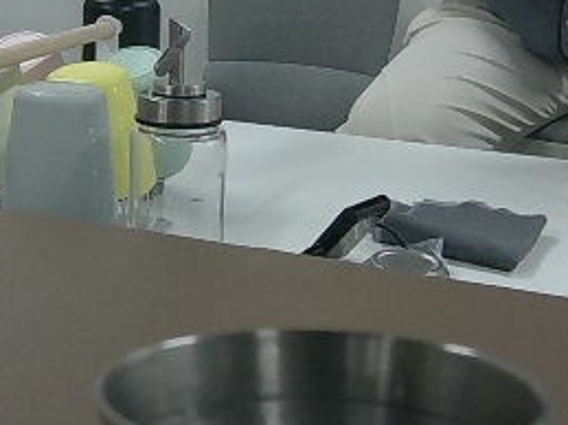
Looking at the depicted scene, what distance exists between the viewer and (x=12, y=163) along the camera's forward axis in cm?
61.1

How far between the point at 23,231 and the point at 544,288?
0.422 metres

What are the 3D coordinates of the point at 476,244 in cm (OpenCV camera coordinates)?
(15.3, 2.5, 83.1)

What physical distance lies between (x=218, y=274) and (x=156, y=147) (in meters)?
0.122

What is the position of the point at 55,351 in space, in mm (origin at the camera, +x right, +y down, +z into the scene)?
(-92, 56, 410)

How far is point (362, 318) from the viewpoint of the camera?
1.512 ft

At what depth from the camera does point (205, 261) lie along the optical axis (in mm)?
514

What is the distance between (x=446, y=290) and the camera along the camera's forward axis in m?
0.497

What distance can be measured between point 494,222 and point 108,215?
14.93 inches

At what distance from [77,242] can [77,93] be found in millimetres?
122

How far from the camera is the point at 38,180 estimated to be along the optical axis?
1.988 ft

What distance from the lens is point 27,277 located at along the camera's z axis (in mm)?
481

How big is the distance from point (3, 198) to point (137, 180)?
87 mm

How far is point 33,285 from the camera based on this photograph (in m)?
0.470

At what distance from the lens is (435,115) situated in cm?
125.4

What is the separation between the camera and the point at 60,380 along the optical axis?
389 millimetres

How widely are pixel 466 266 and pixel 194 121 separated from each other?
1.046ft

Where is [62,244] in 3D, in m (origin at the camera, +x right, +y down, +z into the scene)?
(-0.115, 0.017, 0.525)
